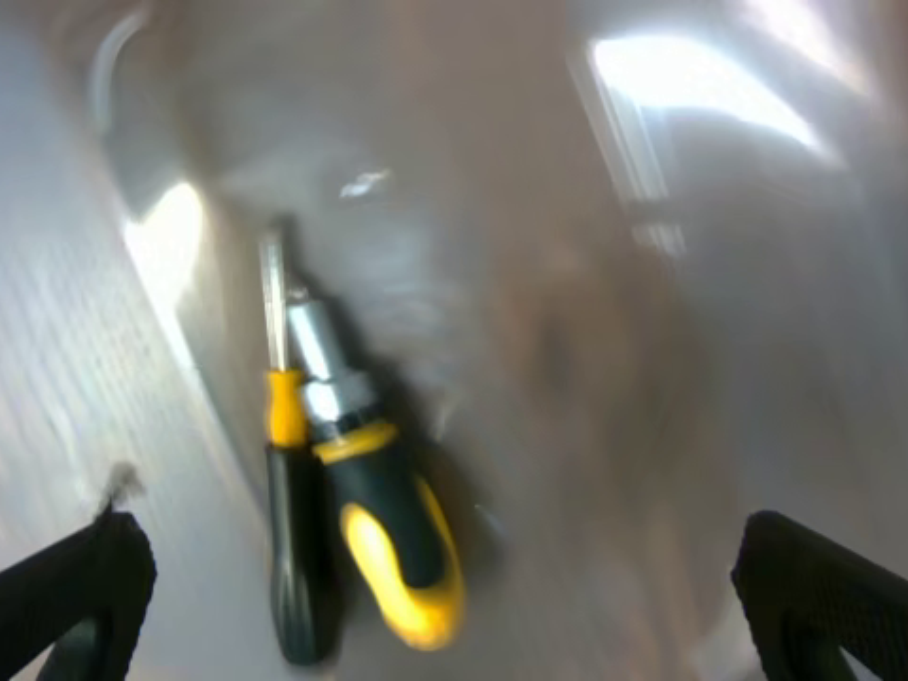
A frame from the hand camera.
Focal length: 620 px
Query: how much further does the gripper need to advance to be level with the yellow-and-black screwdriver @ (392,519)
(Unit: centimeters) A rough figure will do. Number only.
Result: 8
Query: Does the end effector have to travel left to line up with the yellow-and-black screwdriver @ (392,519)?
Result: Yes.
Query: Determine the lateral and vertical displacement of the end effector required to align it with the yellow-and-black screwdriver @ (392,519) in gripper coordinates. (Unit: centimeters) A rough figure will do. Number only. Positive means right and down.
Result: -1, 6
